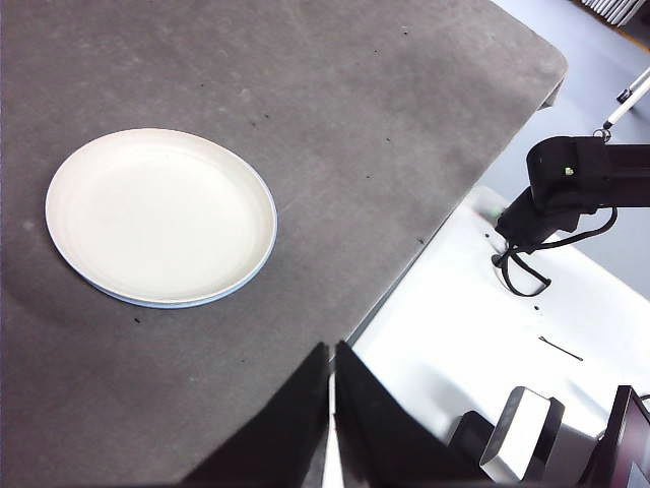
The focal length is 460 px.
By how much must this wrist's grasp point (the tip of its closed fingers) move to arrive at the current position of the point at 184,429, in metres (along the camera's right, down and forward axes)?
(-0.121, 0.120, 0.252)

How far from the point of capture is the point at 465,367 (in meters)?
0.479

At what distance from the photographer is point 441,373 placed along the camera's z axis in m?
0.468

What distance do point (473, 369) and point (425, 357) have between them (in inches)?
2.15

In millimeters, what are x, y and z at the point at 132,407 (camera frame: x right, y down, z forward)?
(-161, 130, 372)

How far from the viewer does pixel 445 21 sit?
83.8 cm

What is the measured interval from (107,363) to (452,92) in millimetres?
615

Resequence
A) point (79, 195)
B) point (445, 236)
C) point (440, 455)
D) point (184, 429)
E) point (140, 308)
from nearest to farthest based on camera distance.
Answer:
1. point (440, 455)
2. point (184, 429)
3. point (140, 308)
4. point (79, 195)
5. point (445, 236)

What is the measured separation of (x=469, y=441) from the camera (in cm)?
41.9

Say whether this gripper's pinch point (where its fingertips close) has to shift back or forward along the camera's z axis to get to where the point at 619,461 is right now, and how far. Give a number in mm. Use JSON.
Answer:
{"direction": "forward", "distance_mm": 192}

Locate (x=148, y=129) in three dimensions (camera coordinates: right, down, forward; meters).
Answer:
(-0.196, -0.122, 0.493)

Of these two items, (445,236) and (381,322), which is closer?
(381,322)

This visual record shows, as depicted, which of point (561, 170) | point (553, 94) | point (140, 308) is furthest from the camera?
point (553, 94)

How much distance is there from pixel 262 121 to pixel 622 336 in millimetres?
511

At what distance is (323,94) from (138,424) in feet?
1.530

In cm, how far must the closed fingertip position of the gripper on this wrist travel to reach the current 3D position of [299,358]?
32.2

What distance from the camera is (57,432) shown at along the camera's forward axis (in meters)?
0.348

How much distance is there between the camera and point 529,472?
0.322 metres

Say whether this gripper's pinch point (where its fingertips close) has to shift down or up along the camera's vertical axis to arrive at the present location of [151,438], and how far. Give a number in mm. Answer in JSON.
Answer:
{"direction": "down", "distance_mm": 123}

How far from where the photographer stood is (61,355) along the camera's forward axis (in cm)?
37.6

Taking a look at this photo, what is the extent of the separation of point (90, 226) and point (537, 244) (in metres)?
0.490

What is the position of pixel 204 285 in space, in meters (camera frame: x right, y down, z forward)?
(-0.122, 0.039, 0.439)

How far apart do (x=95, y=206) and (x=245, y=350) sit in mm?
202

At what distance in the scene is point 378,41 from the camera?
2.446 feet

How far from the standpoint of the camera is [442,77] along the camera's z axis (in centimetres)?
74.4

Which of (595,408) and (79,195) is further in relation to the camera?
(595,408)
